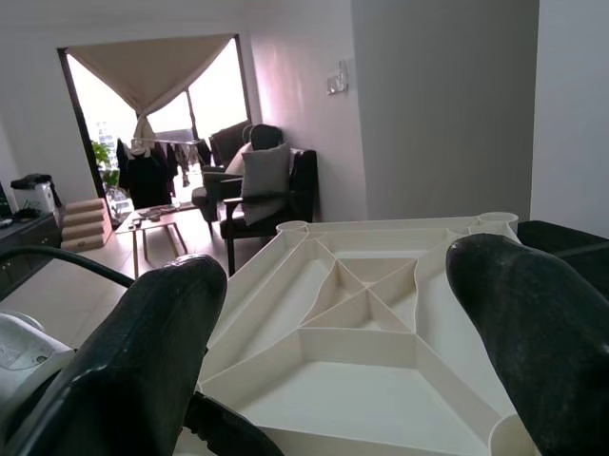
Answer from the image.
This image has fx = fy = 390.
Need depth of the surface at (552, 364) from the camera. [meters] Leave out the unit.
0.064
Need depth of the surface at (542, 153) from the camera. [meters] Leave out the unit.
0.816
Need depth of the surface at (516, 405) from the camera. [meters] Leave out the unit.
0.078
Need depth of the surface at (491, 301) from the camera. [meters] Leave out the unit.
0.081
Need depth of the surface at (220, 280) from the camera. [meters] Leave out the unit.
0.098
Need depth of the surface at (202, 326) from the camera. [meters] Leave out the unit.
0.084
